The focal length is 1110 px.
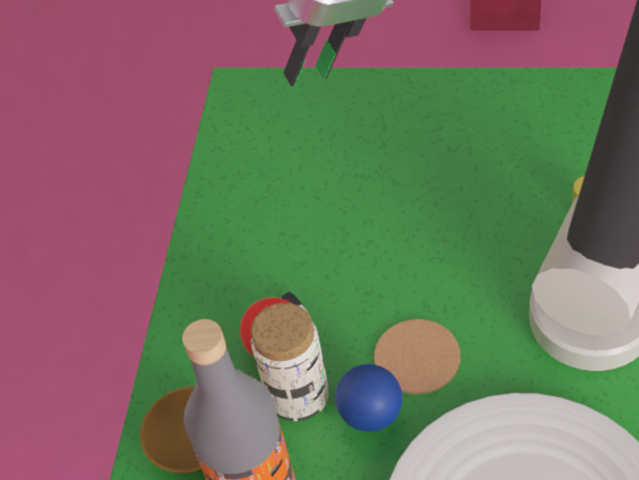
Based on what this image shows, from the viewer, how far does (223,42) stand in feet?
8.928

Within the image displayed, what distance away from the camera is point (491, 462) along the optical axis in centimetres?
107.6

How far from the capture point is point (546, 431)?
42.59 inches

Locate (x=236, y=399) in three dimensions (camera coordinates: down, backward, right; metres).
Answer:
(0.127, -0.890, -0.066)

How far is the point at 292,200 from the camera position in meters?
1.320

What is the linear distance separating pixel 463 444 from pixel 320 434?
14.5 cm

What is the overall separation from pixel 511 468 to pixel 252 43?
181.4 cm

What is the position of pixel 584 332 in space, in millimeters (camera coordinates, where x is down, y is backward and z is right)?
(92, -1096, 263)

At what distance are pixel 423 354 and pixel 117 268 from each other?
4.162ft

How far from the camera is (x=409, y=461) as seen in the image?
1.069 metres

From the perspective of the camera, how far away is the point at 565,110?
136.2 cm

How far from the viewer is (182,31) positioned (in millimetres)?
2763

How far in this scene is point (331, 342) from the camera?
3.900 feet

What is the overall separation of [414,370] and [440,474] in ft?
0.405

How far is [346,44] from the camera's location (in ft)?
8.753

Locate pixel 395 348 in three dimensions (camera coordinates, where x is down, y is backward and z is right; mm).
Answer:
(114, -1170, 80)
